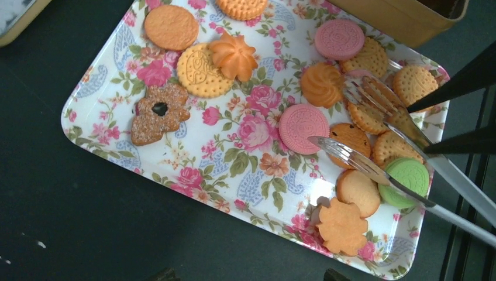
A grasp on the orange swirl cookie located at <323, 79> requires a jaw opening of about 4 cm.
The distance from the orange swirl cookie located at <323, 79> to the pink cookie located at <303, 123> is 4 cm.
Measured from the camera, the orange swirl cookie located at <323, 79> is 22 cm away.
